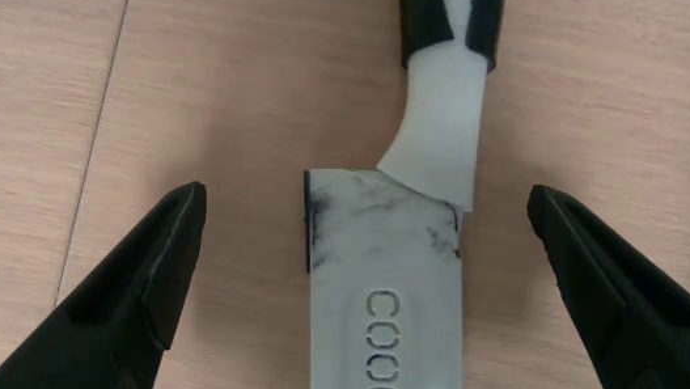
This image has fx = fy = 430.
The depth at the knife at [388, 326] is 13.5cm.
The depth of the point at [513, 244] is 16.3cm.
The distance between the lens and the point at [265, 288] is 15.7cm.
